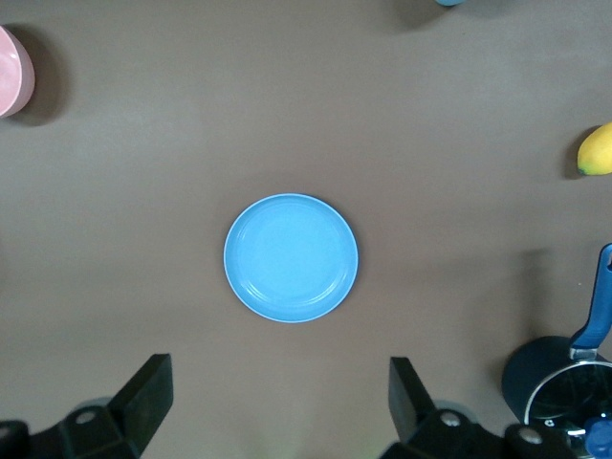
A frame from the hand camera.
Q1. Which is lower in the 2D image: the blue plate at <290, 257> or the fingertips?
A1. the fingertips

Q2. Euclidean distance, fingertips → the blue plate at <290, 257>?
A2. 0.401 m

